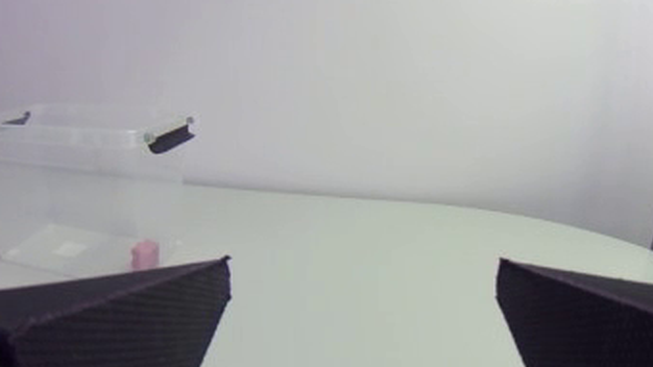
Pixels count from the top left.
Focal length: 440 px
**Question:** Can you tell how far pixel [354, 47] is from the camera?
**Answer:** about 73.9 centimetres

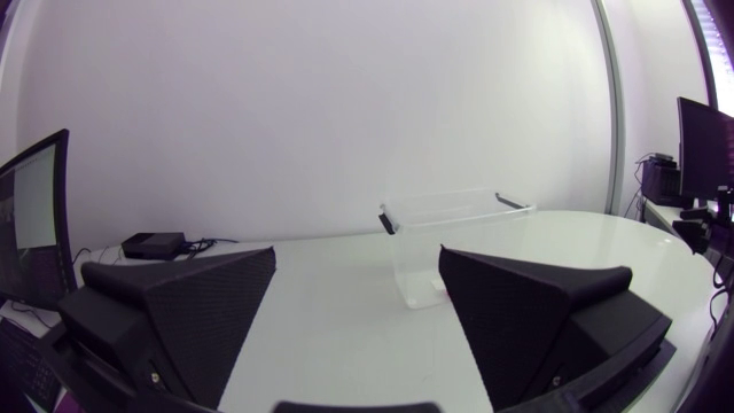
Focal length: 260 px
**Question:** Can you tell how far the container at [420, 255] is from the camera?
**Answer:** about 40.8 centimetres

